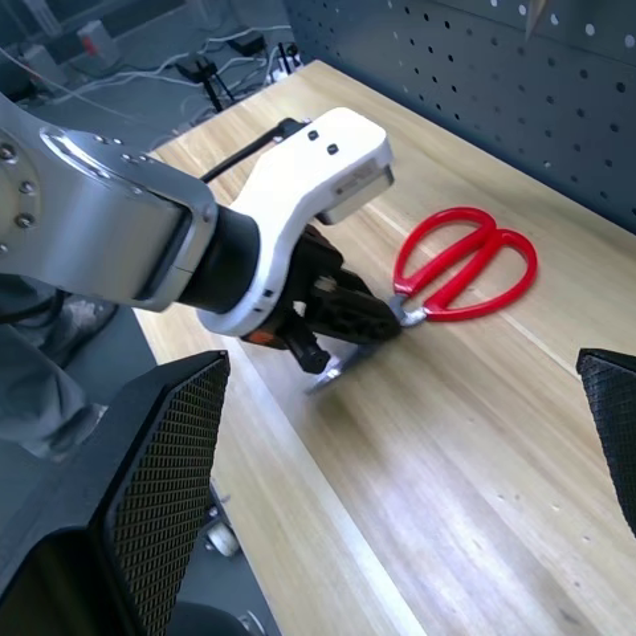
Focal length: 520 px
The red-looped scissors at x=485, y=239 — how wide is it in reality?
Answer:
3.6 inches wide.
